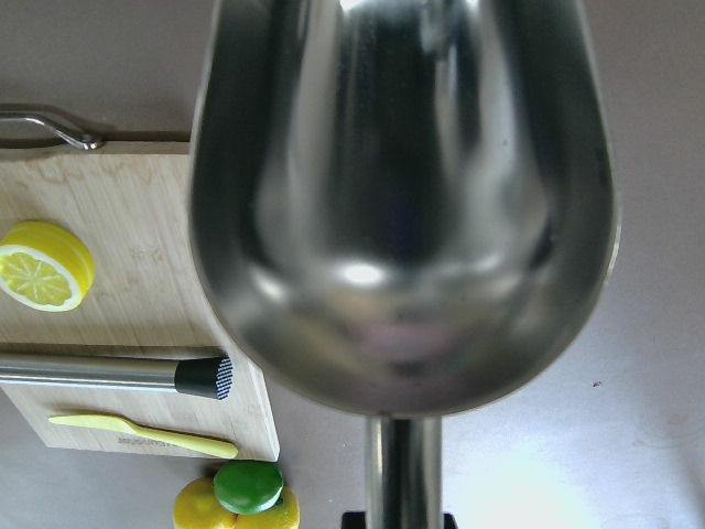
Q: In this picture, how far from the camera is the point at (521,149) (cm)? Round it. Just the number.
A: 14
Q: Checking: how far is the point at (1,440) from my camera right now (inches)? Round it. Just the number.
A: 21
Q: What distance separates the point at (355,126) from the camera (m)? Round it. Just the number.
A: 0.15
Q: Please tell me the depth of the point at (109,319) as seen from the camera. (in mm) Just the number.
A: 376
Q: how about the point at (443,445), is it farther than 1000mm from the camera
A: no
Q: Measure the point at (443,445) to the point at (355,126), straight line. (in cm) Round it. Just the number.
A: 40
